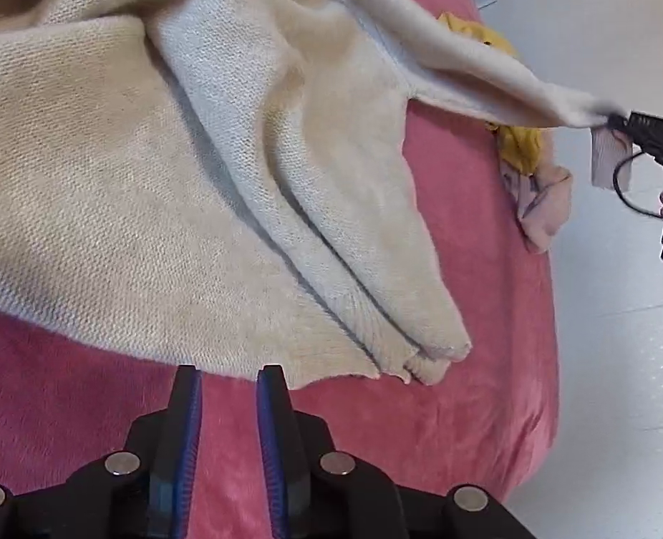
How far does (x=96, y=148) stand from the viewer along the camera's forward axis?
15.9 cm

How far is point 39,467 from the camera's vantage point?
124mm

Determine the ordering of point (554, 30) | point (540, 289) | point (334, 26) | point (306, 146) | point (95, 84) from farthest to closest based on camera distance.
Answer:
point (554, 30) → point (540, 289) → point (334, 26) → point (306, 146) → point (95, 84)

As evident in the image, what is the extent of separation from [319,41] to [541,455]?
0.71 m

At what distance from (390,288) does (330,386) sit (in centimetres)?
7.0

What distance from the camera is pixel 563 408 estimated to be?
1.39 metres

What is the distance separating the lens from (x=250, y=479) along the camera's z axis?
200 millimetres

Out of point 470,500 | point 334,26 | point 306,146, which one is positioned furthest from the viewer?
point 334,26

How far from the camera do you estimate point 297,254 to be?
236 mm

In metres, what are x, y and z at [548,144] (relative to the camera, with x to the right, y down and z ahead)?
(0.386, -0.204, 0.672)

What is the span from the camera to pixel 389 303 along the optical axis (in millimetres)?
274

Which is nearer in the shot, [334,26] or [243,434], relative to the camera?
[243,434]

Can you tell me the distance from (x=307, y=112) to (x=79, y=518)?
0.790ft

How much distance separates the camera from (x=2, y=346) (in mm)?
121

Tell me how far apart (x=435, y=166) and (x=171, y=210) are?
12.44 inches

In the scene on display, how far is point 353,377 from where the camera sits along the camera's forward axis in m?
0.28

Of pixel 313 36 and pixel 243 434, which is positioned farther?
pixel 313 36

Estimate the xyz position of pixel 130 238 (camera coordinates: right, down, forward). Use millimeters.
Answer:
(-81, -12, 165)

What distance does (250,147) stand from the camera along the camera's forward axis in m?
0.20

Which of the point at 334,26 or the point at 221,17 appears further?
the point at 334,26

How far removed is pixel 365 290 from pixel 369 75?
0.656 ft

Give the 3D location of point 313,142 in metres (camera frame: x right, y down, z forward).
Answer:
(-0.009, -0.072, 0.241)

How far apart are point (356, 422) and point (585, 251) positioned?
149.8cm
